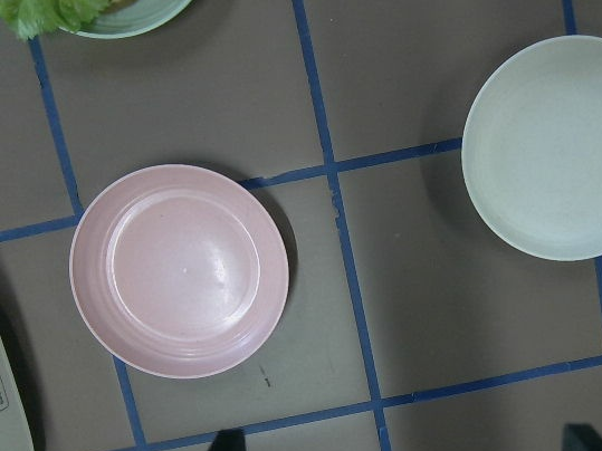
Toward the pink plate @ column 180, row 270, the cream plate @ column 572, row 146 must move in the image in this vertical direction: down.
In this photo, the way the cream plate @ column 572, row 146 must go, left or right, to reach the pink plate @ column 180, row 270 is left.
